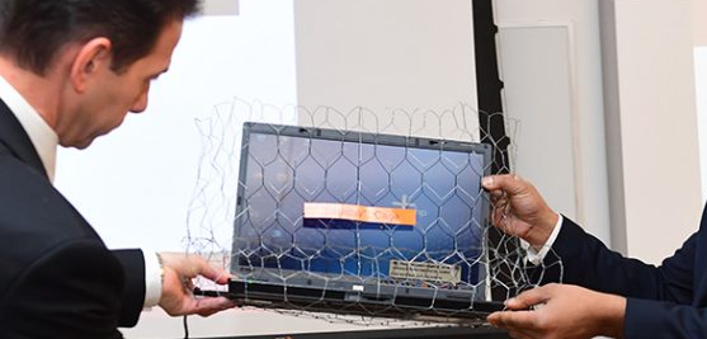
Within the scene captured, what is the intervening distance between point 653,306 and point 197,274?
0.66 meters

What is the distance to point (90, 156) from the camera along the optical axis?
302cm

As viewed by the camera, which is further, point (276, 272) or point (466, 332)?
point (466, 332)

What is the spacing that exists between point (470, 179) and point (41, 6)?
74 centimetres

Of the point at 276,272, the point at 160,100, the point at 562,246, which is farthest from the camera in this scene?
the point at 160,100

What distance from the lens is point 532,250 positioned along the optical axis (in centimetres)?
226

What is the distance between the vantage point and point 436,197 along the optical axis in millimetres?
1875

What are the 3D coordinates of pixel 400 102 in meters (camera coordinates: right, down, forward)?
(0.11, -0.16, 3.08)

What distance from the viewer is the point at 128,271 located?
1.82m

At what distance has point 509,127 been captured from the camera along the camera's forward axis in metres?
3.16

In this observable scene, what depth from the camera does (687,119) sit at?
127 inches

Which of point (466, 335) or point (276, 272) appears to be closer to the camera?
point (276, 272)

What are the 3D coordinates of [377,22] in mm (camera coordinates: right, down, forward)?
(57, -348, 3095)

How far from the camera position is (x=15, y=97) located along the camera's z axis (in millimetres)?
1416

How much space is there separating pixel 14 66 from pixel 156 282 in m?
0.49

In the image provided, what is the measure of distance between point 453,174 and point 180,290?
43 centimetres

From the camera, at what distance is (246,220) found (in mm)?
1810

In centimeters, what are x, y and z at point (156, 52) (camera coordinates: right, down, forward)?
(-22, -13, 148)

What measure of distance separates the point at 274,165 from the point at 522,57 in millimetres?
1483

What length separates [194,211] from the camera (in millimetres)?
2983

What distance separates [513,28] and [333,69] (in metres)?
0.47

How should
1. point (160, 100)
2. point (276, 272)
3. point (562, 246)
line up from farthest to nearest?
1. point (160, 100)
2. point (562, 246)
3. point (276, 272)

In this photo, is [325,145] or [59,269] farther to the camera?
[325,145]
